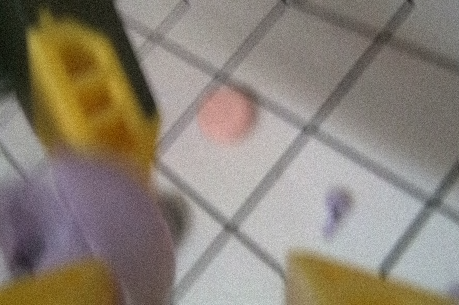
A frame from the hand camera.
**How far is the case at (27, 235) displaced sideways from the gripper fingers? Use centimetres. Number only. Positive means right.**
-4.1

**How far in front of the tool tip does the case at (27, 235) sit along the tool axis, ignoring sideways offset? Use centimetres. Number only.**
0.7

